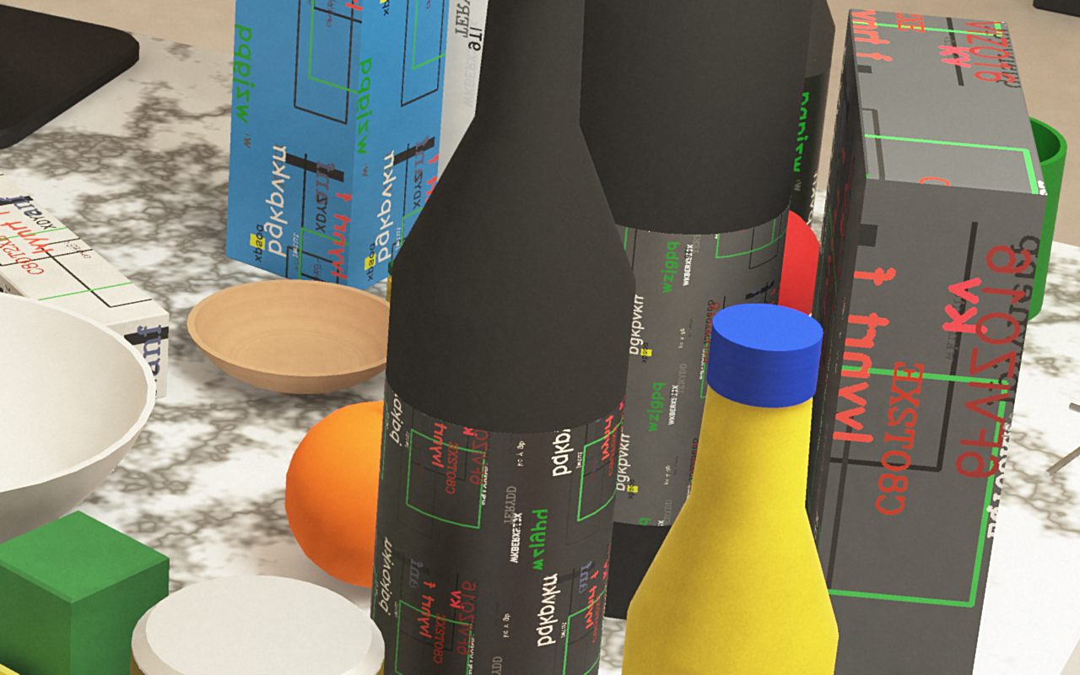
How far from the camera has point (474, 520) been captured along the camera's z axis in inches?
39.48

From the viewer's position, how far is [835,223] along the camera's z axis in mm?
1179

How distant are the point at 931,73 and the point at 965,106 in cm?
3.2

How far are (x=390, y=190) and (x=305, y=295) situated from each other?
0.070m

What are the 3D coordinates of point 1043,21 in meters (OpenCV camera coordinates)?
(0.587, -0.368, 3.785)

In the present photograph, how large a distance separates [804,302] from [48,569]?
41.7 cm

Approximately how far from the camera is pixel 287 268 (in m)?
1.437

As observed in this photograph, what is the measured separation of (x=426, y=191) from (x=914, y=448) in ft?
1.340

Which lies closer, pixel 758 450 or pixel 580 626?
pixel 758 450

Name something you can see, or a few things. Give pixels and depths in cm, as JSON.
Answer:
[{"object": "box", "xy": [919, 334], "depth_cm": 108.3}]

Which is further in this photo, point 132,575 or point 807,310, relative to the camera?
point 807,310

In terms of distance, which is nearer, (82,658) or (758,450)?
(758,450)

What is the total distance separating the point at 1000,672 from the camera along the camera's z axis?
1178 mm

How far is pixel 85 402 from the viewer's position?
4.117 feet

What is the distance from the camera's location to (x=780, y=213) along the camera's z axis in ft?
3.767

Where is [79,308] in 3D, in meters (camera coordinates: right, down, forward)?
(-0.185, -0.012, 1.306)

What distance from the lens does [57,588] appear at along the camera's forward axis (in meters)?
1.090

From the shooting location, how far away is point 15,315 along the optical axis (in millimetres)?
1279
